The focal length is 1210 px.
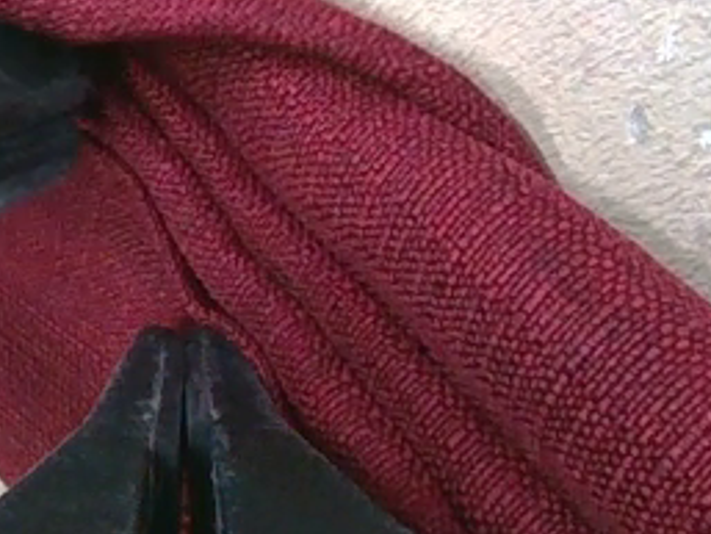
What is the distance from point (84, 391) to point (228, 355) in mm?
38

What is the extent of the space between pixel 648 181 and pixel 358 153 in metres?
0.028

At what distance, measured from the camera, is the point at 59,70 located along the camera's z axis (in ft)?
0.425

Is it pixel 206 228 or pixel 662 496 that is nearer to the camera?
pixel 662 496

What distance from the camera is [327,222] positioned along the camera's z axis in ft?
0.415

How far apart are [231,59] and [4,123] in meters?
0.026

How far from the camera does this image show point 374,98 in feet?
0.411

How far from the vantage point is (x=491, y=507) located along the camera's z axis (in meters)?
0.121

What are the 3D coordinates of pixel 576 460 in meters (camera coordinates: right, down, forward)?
(0.019, 0.017, 0.111)

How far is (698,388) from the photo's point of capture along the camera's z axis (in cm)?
10.6

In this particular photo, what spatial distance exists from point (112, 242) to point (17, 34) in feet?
0.100

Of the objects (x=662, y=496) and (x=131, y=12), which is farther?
(x=131, y=12)

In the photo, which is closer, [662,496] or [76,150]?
[662,496]

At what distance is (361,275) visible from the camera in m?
0.126

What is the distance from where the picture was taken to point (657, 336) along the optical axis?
0.356ft

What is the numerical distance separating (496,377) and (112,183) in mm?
58

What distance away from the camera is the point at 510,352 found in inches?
4.49

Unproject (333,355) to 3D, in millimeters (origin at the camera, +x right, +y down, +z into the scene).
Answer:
(-3, 10, 133)

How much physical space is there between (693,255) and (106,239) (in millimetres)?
73

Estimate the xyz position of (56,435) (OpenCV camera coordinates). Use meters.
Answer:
(-0.042, 0.023, 0.163)

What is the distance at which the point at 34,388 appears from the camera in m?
0.164
